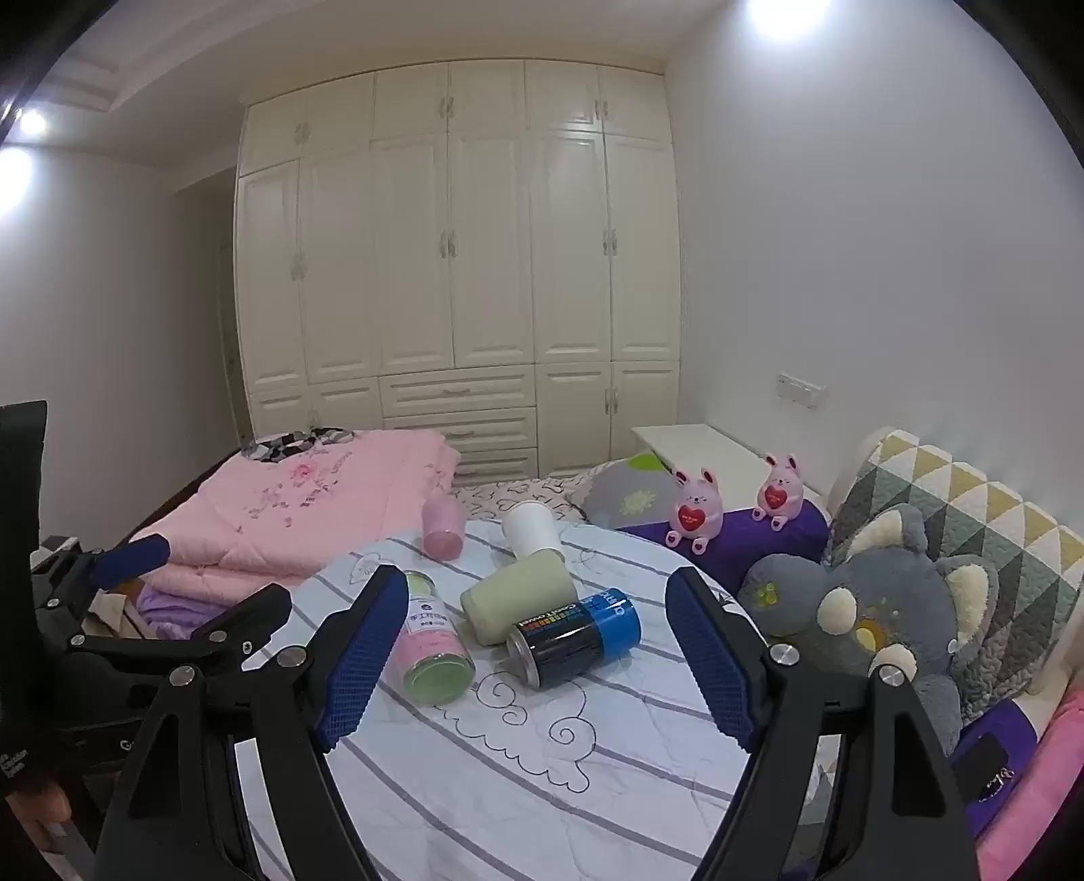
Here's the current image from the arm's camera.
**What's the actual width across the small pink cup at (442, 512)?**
0.057 metres

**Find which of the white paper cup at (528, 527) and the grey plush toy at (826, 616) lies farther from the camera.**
the grey plush toy

